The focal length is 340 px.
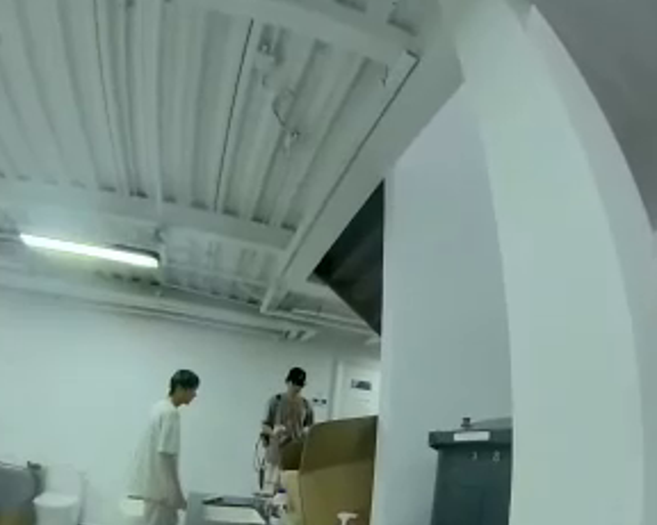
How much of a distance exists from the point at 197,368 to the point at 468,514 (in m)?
3.42

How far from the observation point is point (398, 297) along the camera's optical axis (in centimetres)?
148.2

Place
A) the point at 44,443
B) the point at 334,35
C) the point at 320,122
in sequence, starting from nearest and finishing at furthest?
1. the point at 334,35
2. the point at 320,122
3. the point at 44,443

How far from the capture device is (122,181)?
2.38 metres

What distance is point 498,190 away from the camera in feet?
2.26

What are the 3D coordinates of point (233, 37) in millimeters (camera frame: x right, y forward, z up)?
(-429, 1557, 1087)

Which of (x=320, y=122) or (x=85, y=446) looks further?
(x=85, y=446)

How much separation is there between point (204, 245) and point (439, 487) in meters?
2.80

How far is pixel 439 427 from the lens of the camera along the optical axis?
1.26m

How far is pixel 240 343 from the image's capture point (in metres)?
3.91

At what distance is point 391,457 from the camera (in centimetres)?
113.6

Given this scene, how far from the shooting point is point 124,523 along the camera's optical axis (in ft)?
6.85

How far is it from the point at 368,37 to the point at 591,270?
1.32m

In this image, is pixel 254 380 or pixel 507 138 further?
pixel 254 380

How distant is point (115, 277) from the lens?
3512 millimetres

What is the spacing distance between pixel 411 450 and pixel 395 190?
1.25 meters

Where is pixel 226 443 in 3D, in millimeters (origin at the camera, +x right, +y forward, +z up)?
(-1125, 3295, -1942)

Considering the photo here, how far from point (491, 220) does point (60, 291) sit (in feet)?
12.96

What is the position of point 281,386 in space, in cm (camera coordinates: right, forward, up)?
(-55.9, 385.9, -145.9)

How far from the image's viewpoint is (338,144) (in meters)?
2.04

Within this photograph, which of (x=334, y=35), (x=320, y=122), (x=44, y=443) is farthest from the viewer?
(x=44, y=443)

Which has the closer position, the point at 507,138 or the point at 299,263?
the point at 507,138

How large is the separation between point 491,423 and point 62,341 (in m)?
4.06
